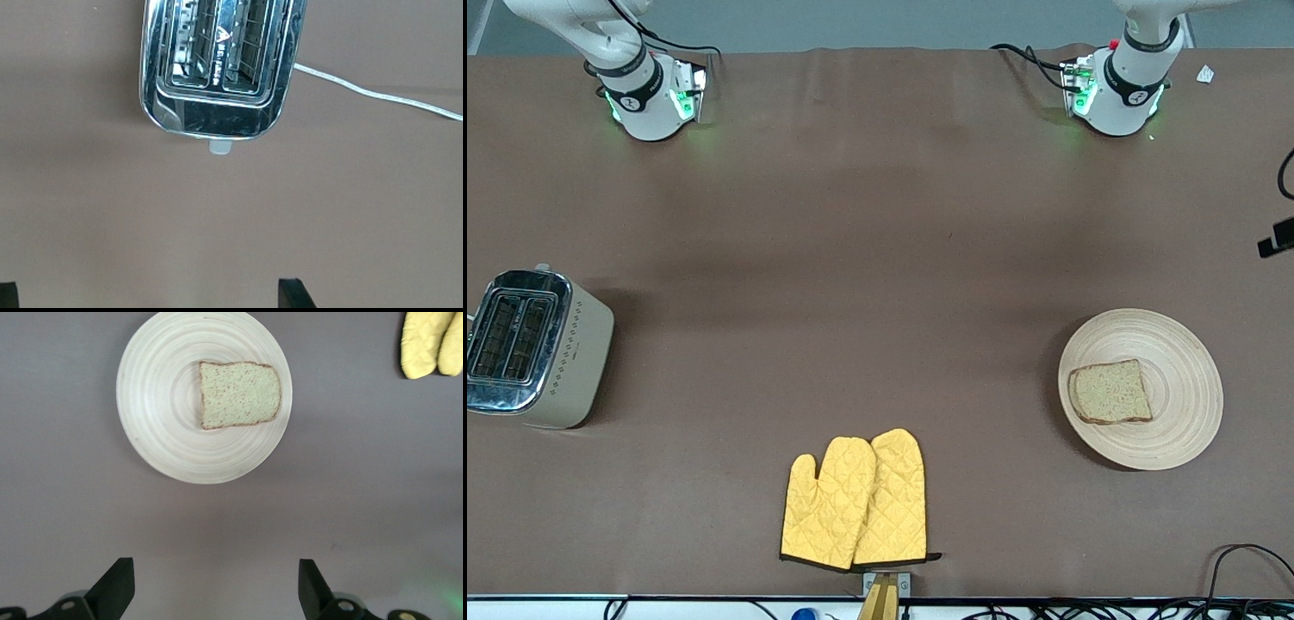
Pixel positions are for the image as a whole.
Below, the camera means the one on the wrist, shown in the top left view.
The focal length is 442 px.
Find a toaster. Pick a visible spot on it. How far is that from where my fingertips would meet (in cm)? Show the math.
Where the fingertips would meet: at (148, 288), depth ≈ 16.4 cm
Toaster: at (227, 6), depth ≈ 42.0 cm
Ahead = object depth - fingertip depth = 42.0 - 16.4 = 25.6 cm
Right of the fingertips ≈ 5.7 cm
Down from the fingertips ≈ -17.6 cm
Straight-line distance = √(ahead² + right² + down²) = √(25.6² + 5.7² + (-17.6)²) = 31.6 cm
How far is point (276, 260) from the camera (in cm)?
70.6
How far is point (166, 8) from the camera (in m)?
0.417
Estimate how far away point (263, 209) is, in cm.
68.0
